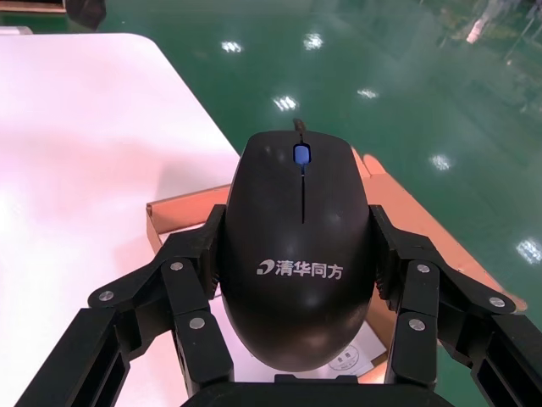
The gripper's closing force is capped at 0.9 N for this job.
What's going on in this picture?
A black gripper is holding a computer mouse above an open cardboard box at the edge of a white table, with a glossy green floor beyond.
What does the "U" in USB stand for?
Universal
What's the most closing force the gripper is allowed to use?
0.9 N
hey which is further back, point column 236, row 283 or point column 14, row 112
point column 14, row 112
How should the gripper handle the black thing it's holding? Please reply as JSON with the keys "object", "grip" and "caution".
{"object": "computer mouse", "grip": "hold it gently by both sides", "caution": "avoid squeezing the smooth shell too hard or snagging the cable"}
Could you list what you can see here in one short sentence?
I can see a black computer mouse, black gripper fingers, an open cardboard box, a white table and a shiny green floor.
